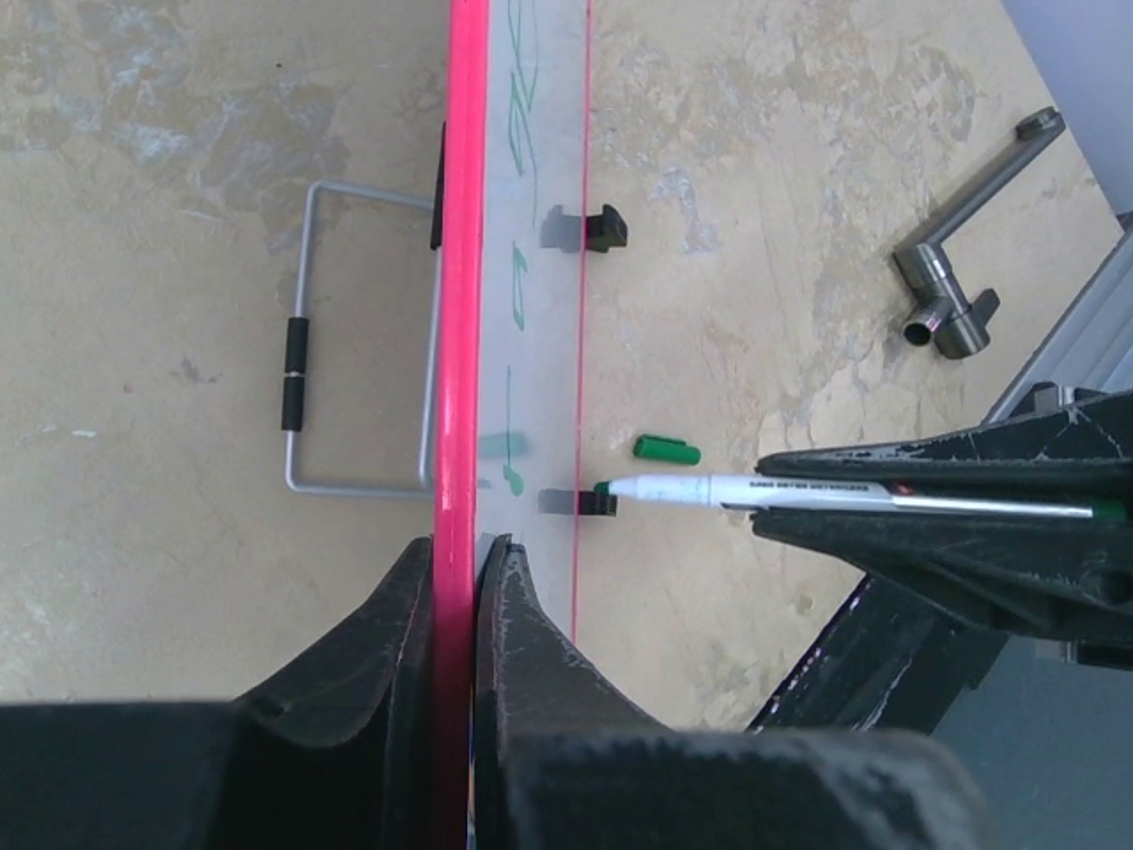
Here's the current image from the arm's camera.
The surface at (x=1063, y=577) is eleven inches above the tabletop.
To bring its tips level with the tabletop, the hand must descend nine inches.
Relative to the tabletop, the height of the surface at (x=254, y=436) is zero inches.
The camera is fifteen inches above the tabletop.
